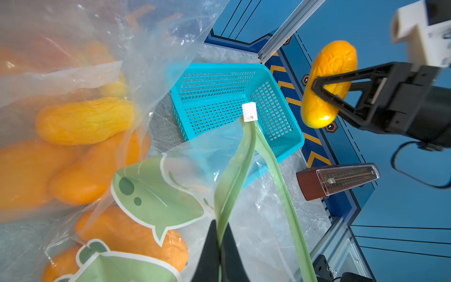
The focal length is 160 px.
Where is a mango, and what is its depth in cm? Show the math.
Pixel: (82, 122)
Opposite edges: (82, 102), (88, 144)
Size in the image = √((88 − 82)² + (144 − 102)²) = 42 px
Actual size ≈ 5.2 cm
Depth = focal length × actual size ÷ size in the image = 160 × 5.2 ÷ 42 = 19.8 cm
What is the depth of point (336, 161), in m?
0.609
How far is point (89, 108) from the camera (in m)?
0.203
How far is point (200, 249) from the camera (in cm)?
28.6
